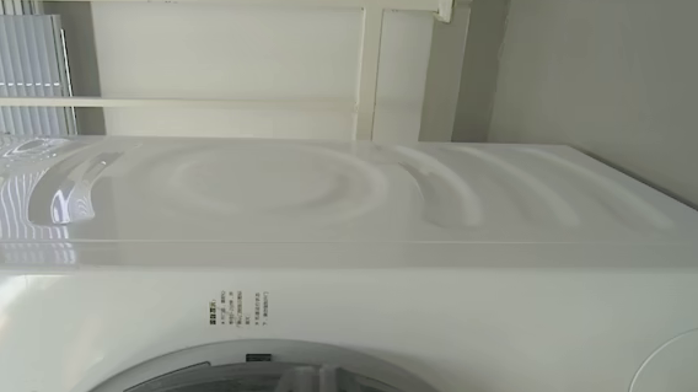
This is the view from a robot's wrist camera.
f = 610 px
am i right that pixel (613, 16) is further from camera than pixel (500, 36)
no
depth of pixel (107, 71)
around 110 centimeters
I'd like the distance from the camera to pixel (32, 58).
around 106 centimeters
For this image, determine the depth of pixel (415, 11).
around 118 centimeters
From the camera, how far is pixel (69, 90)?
around 109 centimeters
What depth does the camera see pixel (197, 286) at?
around 40 centimeters
